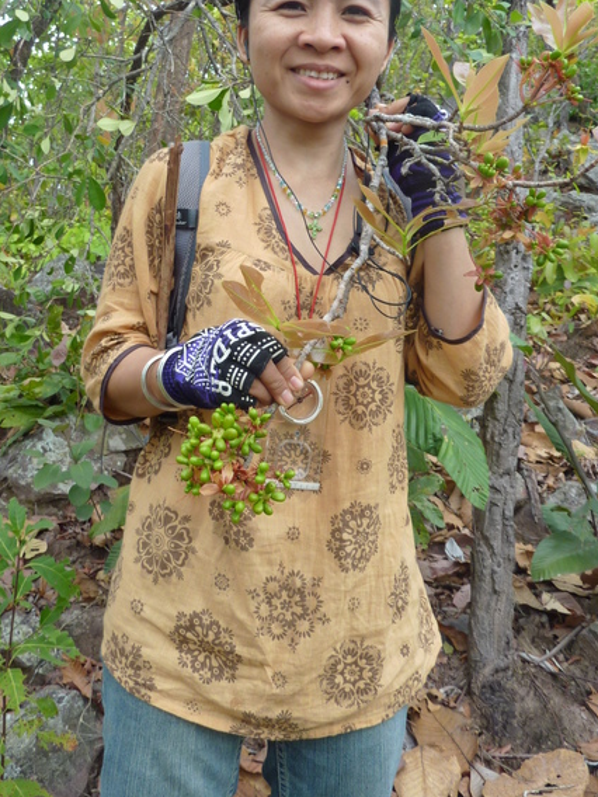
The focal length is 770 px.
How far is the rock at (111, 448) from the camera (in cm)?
334.4
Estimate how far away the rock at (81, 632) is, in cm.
269.7
